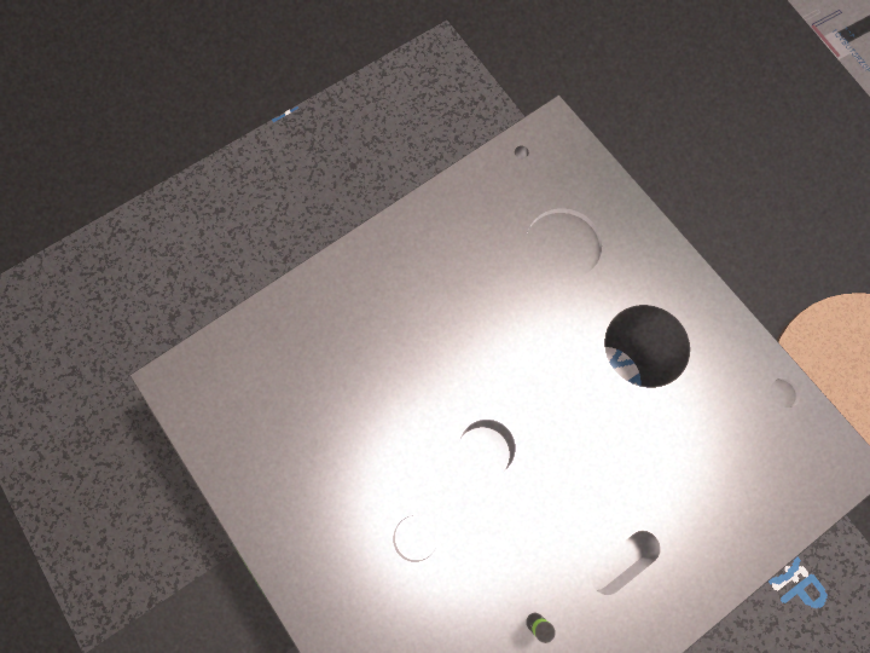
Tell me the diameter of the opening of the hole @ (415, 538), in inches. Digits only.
0.6
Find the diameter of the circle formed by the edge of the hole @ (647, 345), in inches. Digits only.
1.2
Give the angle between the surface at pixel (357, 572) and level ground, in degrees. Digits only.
0
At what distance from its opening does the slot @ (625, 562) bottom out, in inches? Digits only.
0.7
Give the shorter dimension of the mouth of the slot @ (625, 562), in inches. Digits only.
0.4
